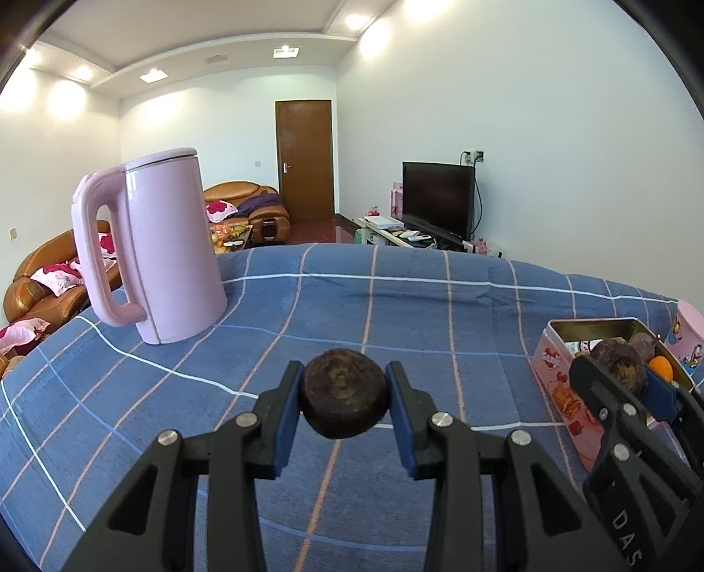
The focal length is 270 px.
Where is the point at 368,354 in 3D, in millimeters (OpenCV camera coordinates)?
(23, 51, 253)

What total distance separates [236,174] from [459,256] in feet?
13.51

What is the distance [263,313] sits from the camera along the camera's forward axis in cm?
31.9

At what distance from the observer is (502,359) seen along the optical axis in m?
0.23

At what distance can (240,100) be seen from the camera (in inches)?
119.44

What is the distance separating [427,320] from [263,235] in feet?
10.06

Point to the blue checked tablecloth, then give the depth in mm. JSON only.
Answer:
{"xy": [396, 308], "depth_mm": 295}

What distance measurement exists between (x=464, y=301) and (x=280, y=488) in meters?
0.26

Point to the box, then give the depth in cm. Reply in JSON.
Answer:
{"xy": [557, 374], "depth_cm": 17.7}

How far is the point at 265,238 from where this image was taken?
120.72 inches

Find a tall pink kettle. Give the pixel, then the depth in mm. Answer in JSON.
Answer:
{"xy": [154, 255], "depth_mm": 229}

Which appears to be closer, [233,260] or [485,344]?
[485,344]

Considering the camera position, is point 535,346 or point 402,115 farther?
point 402,115

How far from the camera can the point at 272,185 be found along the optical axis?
3790 millimetres

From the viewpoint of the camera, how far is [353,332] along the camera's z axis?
0.28 m

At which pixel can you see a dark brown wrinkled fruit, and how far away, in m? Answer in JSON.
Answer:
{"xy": [344, 398], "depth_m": 0.097}

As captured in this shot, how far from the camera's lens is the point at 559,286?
0.26m

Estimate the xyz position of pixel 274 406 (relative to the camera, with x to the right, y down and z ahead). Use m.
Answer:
(-0.023, 0.035, 0.083)

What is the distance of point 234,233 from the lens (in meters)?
1.99

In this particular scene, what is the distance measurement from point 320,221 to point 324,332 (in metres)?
4.23

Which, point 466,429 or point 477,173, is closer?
point 466,429
